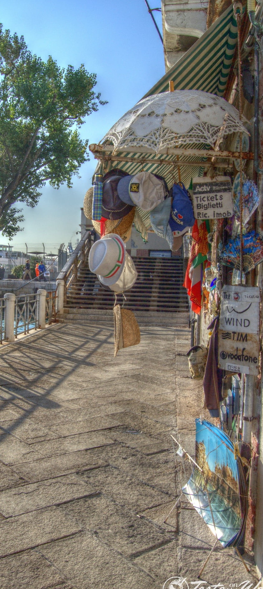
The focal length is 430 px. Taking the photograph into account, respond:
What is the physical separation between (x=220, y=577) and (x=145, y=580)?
1.37 ft

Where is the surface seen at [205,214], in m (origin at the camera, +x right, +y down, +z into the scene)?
(0.56, -0.61, 3.27)

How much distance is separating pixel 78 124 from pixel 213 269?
21.0 m

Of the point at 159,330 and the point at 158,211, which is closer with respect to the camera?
the point at 158,211

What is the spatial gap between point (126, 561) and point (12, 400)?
3.24 meters

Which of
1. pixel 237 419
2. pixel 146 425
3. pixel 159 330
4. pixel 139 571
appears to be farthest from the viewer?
pixel 159 330

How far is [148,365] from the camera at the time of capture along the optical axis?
7489mm

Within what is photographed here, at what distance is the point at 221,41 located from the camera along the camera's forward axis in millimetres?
3336

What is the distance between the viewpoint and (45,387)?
239 inches

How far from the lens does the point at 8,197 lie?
74.1ft

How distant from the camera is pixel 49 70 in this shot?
21.1m

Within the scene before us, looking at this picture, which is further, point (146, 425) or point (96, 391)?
point (96, 391)

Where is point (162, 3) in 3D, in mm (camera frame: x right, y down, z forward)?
(446, -4228, 6289)

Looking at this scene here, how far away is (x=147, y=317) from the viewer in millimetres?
13247

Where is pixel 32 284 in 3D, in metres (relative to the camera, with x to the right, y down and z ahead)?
(-5.45, -0.56, 23.91)

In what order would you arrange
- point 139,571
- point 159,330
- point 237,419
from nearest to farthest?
point 139,571 < point 237,419 < point 159,330

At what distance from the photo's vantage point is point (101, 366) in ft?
24.4

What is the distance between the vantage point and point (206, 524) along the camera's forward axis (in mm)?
2666

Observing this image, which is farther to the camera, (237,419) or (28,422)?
(28,422)

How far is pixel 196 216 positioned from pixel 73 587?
8.31ft

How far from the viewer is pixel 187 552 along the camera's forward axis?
261 cm

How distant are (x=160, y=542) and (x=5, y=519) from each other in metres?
1.03

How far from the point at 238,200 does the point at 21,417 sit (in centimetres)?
330
